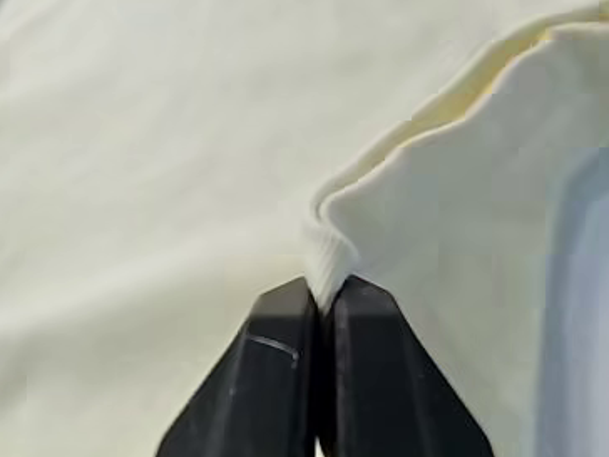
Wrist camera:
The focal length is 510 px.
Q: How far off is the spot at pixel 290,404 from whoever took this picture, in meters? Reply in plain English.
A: The depth of the spot at pixel 290,404 is 0.063 m.
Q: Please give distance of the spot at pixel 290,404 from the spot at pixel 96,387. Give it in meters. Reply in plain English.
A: The real-world distance between the spot at pixel 290,404 and the spot at pixel 96,387 is approximately 0.110 m.
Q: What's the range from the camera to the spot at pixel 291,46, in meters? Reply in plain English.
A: Judging by eye, the spot at pixel 291,46 is 0.206 m from the camera.
